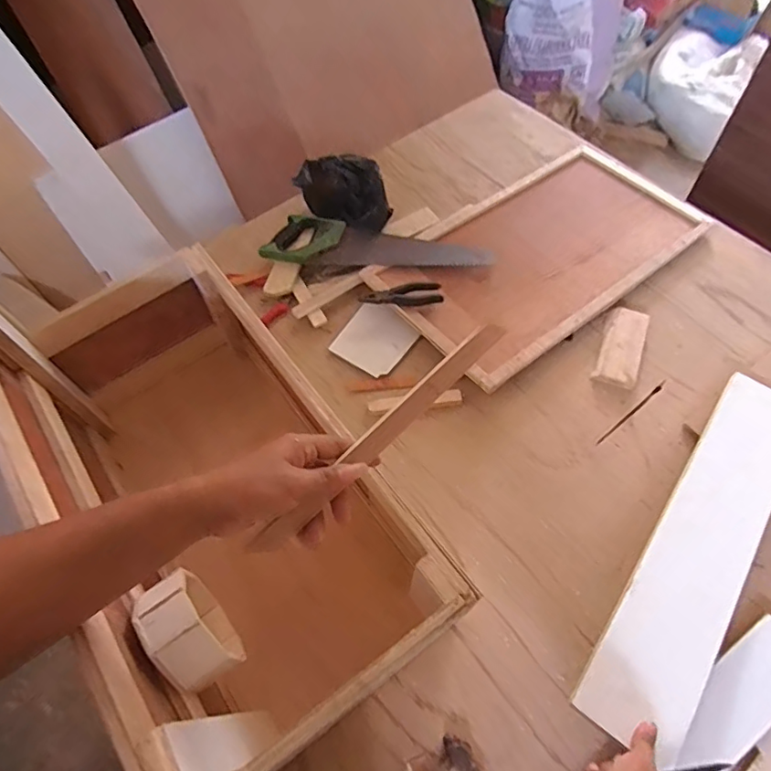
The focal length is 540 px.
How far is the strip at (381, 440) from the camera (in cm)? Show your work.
Opposite edges: (258, 550), (498, 326)
Actual size across the view ≈ 30.5 cm
Apparent size = √((498 - 258)² + (550 - 326)²) = 328 px
Distance = focal length · actual size / apparent size = 540 · 30.5 / 328 = 50.2 cm
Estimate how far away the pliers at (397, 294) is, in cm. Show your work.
Opposite edges: (361, 300), (439, 291)
Actual size across the view ≈ 14.2 cm
Apparent size = √((439 - 361)² + (300 - 291)²) = 79 px
Distance = focal length · actual size / apparent size = 540 · 14.2 / 79 = 97.1 cm
